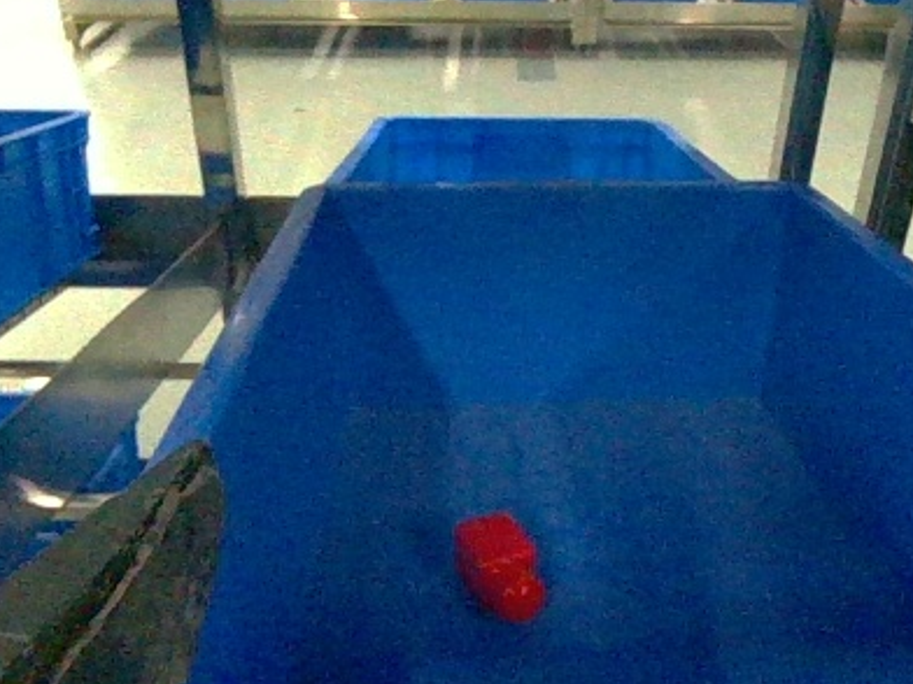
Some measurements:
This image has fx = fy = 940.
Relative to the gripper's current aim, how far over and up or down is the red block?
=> 23 millimetres to the left, 301 millimetres down
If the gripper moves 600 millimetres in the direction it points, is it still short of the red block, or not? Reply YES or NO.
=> NO
